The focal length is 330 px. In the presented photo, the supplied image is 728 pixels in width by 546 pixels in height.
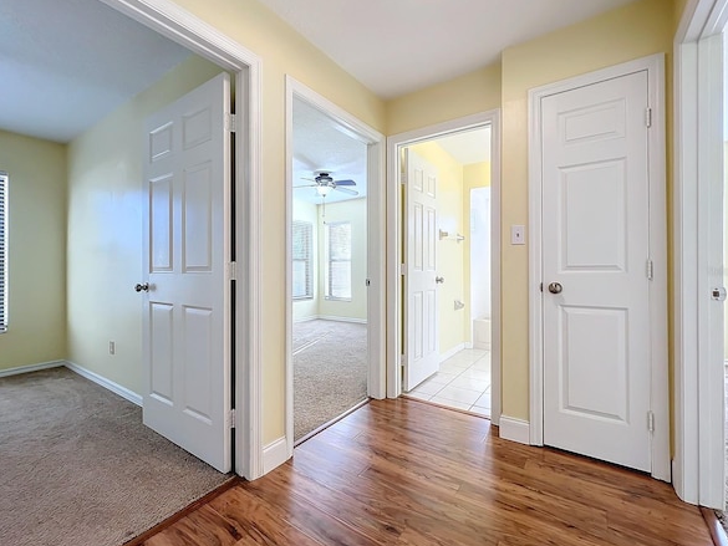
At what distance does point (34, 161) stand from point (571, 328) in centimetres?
520

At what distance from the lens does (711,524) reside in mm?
1391

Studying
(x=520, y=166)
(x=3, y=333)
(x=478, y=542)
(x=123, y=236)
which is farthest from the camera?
(x=3, y=333)

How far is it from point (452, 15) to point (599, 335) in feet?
6.33

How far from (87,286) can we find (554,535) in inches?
161

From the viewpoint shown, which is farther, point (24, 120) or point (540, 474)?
point (24, 120)

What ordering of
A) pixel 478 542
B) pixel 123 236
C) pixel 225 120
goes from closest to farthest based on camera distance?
pixel 478 542, pixel 225 120, pixel 123 236

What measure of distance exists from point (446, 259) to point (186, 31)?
310cm

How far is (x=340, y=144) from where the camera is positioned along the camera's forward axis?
150 inches

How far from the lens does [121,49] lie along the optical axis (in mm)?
2047

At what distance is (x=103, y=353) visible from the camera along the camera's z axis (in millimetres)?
3001

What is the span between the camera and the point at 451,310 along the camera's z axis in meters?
4.03

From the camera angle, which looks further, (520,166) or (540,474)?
(520,166)

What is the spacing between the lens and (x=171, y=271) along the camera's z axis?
6.45 feet

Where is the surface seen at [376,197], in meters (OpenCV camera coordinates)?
(0.10, -0.62, 2.68)

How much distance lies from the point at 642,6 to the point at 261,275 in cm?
240

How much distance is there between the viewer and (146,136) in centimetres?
216

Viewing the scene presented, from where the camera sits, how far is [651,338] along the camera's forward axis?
172 centimetres

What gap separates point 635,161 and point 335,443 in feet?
7.57

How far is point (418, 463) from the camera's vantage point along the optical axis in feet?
6.02

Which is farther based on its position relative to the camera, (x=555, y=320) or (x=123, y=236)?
(x=123, y=236)

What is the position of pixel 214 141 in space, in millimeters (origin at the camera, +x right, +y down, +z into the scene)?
(-792, -700, 1719)

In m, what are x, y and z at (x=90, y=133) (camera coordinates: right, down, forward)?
(-2.75, -1.40, 3.22)
